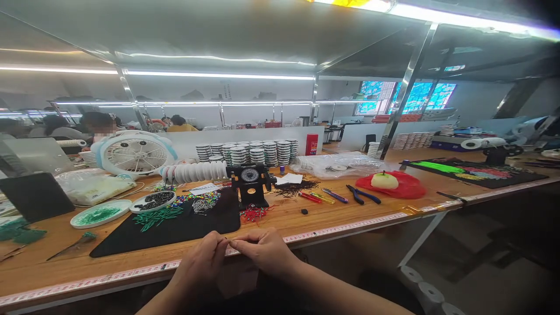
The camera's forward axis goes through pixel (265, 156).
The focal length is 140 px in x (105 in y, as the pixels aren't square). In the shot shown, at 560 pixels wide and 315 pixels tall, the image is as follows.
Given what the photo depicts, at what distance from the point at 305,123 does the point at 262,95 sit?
1.97 meters

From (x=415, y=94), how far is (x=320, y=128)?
4046 mm

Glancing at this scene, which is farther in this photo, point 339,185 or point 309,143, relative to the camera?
point 309,143

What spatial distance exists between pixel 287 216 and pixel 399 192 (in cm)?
40.3

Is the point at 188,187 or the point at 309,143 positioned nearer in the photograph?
the point at 188,187

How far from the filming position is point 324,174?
566 millimetres

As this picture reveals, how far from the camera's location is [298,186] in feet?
1.77

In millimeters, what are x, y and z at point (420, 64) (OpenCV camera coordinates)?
(524, -413, 466)

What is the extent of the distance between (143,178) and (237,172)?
1.670ft

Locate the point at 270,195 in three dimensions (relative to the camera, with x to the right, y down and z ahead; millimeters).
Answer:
(14, 189, 481)

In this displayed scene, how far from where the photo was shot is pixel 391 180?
18.76 inches

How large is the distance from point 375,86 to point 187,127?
5077mm

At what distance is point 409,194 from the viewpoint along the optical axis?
454 mm

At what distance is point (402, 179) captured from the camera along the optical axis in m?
0.52

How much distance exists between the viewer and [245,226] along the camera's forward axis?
0.35 m

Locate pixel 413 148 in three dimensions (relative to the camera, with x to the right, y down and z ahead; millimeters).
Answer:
(1209, -79, 1128)

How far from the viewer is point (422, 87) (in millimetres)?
2965

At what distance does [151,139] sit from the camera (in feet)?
1.99

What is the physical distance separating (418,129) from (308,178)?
1188mm

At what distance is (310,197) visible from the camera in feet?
1.49
